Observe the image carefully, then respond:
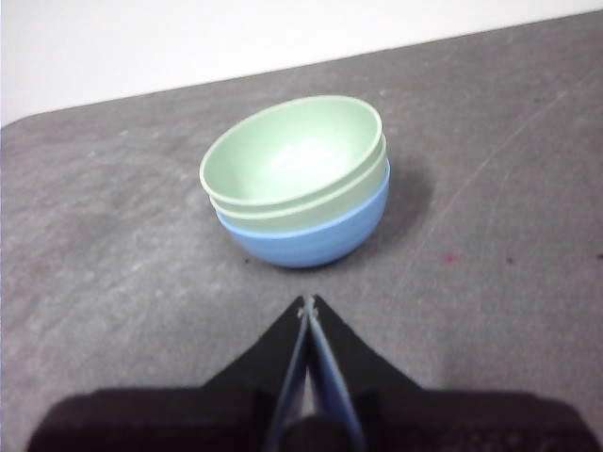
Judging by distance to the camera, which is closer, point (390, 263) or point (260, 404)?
point (260, 404)

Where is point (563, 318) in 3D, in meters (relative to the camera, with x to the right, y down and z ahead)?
(0.143, 0.053, 0.240)

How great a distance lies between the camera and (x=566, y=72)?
471 millimetres

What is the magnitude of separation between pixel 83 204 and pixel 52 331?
8.52 inches

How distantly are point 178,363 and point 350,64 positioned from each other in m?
0.55

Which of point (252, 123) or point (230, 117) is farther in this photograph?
point (230, 117)

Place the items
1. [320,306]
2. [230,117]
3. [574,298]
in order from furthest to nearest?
[230,117] > [574,298] > [320,306]

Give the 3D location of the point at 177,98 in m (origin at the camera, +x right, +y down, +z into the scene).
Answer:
(-0.239, -0.230, 0.775)

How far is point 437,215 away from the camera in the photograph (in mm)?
337

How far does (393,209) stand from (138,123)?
0.53 m

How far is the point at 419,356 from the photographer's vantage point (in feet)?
0.80

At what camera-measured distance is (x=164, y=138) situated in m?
0.62

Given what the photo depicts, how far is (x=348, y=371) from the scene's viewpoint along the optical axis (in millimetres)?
86

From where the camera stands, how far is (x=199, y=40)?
74.7 centimetres

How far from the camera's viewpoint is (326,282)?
30.9cm

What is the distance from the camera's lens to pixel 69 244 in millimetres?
443

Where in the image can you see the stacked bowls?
[300, 184]

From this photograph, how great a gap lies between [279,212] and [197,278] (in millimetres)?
124
